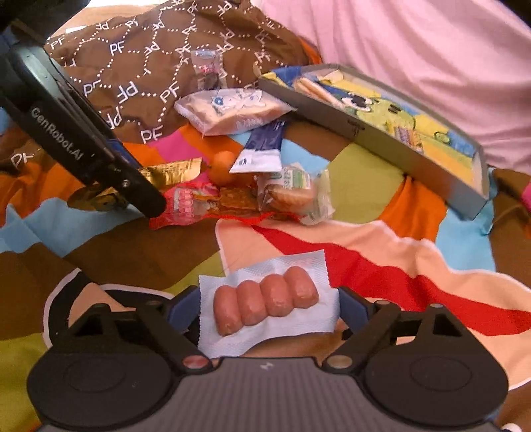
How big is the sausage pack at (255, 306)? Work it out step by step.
Physical span ≈ 7.6 cm
Opposite edges: (199, 320), (334, 288)
Span in pixels = √((334 − 199)² + (320 − 288)²) = 139 px
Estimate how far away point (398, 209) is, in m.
0.22
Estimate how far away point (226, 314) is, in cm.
12.0
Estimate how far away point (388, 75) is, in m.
0.39
